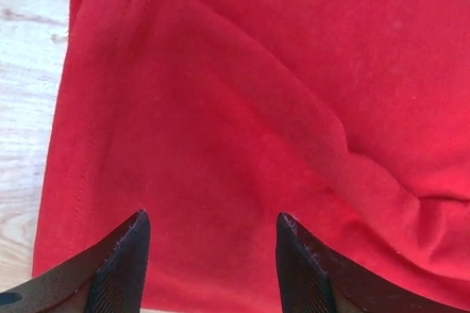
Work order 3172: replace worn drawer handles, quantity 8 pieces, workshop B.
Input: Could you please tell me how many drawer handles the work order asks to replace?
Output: 8 pieces
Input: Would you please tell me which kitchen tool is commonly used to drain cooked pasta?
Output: A colander
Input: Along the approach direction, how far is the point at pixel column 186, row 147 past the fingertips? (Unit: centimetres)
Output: 2.8 cm
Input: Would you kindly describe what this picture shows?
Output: A piece of red fabric lies on a pale, wood-look surface, with two dark gripper fingers visible at the bottom of the view.
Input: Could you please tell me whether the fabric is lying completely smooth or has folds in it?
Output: The fabric has folds in it, with a raised ridge running diagonally across it.
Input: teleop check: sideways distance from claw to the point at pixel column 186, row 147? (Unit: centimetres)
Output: left by 1.0 cm
